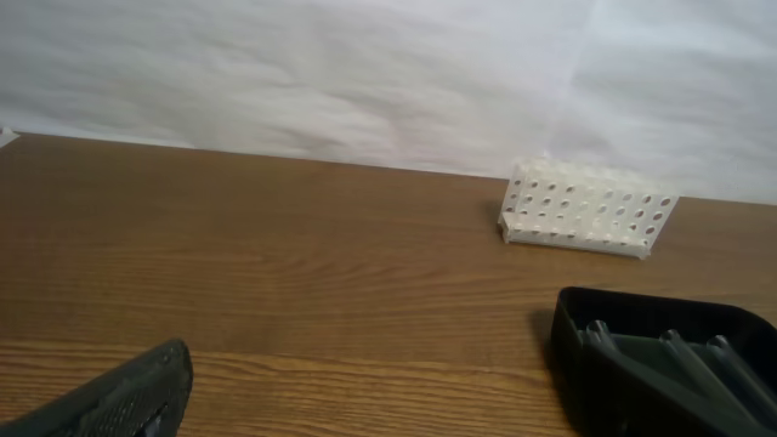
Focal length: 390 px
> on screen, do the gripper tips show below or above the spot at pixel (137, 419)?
Above.
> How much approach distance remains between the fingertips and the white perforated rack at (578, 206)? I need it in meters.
About 0.360 meters.
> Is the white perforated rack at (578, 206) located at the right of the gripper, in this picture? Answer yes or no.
Yes
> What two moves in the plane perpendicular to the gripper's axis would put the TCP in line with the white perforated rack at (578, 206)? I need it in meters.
Right by 0.225 meters, then down by 0.119 meters.
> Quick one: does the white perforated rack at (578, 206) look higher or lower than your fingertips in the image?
Higher.
